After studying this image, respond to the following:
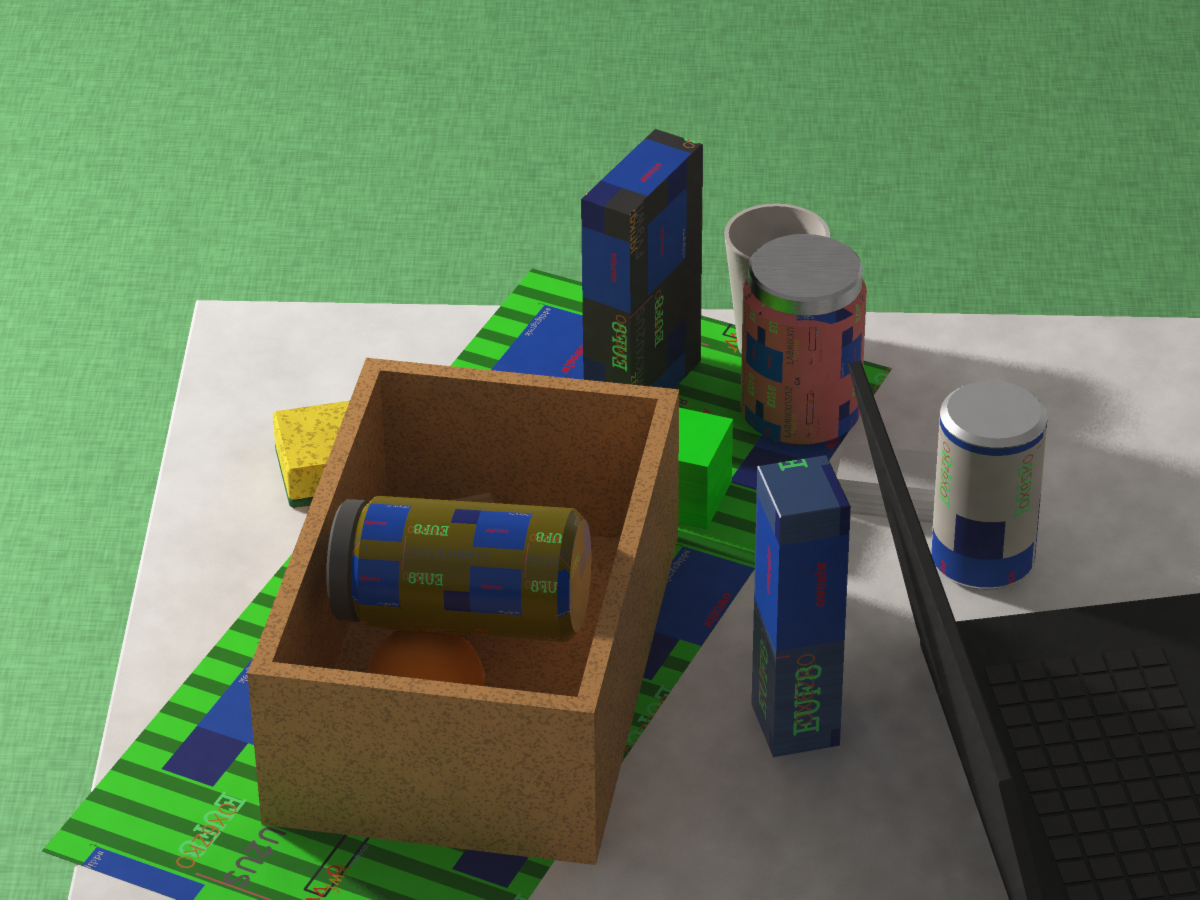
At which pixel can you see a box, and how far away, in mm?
(644, 265), 2353 mm

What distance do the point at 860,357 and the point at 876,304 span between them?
1232 millimetres

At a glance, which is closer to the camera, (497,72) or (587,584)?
(587,584)

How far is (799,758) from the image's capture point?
2.178m

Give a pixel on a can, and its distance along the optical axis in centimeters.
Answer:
[988, 484], 223.8 centimeters

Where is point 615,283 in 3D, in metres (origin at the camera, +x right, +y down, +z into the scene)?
(0.010, -0.108, 2.350)

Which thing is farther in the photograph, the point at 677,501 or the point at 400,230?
the point at 400,230

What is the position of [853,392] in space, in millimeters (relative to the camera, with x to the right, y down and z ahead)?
(167, -38, 2398)

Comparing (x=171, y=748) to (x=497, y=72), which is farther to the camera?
(x=497, y=72)

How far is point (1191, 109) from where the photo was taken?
3.883 meters

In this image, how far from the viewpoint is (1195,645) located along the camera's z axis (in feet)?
7.336

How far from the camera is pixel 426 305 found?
2538mm

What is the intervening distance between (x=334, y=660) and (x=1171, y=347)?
0.643m

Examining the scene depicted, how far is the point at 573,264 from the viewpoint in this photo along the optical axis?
3.671 meters

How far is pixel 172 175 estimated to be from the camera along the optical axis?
12.471 ft

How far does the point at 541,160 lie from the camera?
381.7 cm

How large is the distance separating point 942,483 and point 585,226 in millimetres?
286

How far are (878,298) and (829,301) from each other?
129.2 centimetres

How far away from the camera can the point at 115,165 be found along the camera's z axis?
12.521 feet
